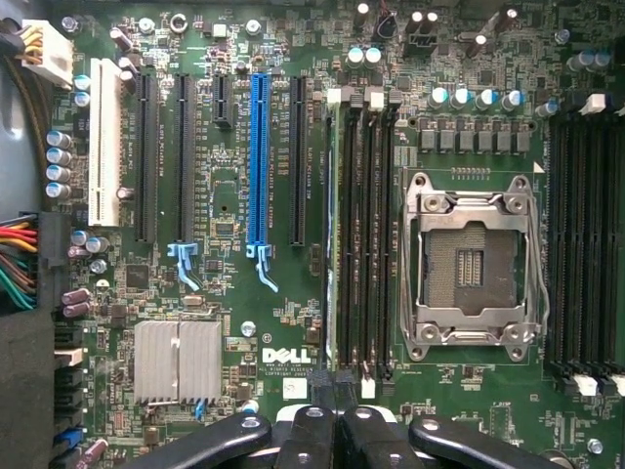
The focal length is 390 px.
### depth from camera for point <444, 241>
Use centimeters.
around 21.2cm

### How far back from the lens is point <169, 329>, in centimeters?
around 20.5cm

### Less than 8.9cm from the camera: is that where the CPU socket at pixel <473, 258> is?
no

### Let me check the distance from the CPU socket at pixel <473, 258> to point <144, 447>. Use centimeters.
around 21.3cm

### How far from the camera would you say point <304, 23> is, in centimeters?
around 21.4cm

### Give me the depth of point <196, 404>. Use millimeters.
around 212mm

